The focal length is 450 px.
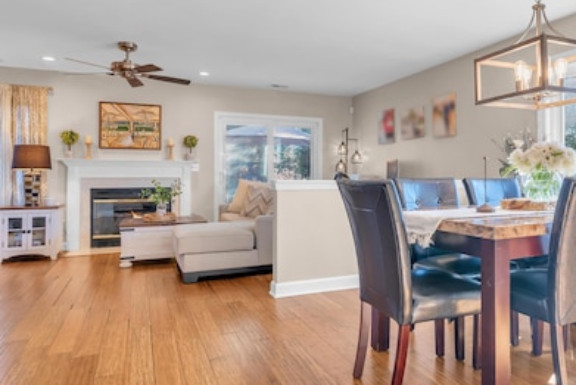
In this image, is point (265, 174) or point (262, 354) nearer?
point (262, 354)

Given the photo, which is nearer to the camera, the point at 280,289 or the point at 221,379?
the point at 221,379

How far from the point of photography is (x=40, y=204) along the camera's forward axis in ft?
20.1

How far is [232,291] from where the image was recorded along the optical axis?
3985 millimetres

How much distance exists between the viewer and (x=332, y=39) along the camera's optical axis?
4.53 meters

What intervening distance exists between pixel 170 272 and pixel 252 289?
4.18 ft

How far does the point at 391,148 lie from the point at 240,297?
356 cm

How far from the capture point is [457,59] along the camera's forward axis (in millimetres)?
4968

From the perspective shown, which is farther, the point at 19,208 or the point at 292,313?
the point at 19,208

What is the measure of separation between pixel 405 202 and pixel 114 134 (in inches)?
195

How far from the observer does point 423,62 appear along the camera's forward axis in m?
5.26

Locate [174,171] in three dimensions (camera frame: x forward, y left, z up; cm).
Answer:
(667, 156, 30)

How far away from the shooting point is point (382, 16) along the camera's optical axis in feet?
12.6

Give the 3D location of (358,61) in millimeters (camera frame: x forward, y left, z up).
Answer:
(5317, -869, 1590)

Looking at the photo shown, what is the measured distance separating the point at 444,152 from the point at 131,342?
3939 mm

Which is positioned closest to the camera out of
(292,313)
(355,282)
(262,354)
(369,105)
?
(262,354)

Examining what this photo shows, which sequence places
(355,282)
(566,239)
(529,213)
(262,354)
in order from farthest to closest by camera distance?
1. (355,282)
2. (262,354)
3. (529,213)
4. (566,239)

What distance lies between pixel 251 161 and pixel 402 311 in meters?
5.73

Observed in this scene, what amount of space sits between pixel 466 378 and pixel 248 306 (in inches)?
71.2

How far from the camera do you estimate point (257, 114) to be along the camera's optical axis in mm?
7217

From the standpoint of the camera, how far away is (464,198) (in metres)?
3.16

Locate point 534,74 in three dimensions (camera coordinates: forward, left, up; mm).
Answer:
(2363, -1401, 672)

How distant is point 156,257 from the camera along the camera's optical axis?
17.2ft
